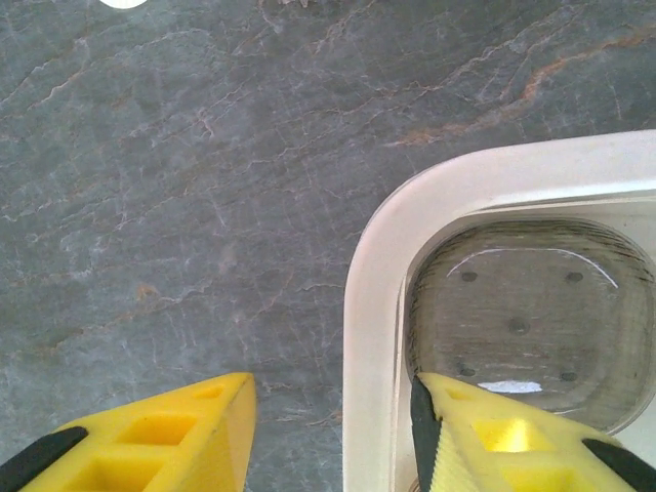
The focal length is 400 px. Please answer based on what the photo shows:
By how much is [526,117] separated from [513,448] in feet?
0.79

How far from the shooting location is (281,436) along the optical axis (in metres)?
0.31

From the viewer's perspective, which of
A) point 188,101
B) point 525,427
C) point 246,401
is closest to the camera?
point 525,427

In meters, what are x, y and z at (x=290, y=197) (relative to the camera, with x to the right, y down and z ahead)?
(-0.023, -0.036, 0.291)

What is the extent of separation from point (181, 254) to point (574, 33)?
0.31m

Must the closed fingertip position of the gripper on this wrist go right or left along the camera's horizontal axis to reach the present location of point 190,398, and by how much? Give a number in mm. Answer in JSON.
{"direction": "left", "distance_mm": 28}

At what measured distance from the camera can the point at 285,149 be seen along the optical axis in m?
0.29

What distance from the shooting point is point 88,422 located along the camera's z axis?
74 mm

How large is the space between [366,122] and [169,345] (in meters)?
0.23

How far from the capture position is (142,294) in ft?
1.05

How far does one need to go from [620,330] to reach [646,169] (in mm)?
216

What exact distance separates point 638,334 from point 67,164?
17.00 inches

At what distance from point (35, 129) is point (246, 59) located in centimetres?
18.5

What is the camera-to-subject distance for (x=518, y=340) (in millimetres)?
273

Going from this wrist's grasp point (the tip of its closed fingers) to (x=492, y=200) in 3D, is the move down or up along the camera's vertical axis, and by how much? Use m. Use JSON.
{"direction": "up", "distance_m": 0.047}

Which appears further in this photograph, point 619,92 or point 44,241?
point 44,241

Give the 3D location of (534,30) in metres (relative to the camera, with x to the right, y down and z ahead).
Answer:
(0.134, -0.137, 0.252)

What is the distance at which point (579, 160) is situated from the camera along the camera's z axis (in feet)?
0.32

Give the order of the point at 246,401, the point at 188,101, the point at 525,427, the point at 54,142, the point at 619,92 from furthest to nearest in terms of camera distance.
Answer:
the point at 54,142 > the point at 188,101 > the point at 619,92 > the point at 246,401 > the point at 525,427

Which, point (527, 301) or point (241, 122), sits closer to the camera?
point (527, 301)

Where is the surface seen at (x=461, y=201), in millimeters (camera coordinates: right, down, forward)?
(36, -12, 105)

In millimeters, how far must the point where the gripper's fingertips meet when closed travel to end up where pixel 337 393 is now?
219

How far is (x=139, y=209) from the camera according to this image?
313 millimetres

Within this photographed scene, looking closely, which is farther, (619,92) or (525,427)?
(619,92)

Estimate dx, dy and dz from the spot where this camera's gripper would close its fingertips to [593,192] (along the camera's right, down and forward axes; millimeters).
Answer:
(66, -48, 5)

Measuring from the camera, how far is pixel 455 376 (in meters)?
0.28

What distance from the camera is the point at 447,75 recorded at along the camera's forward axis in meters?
0.26
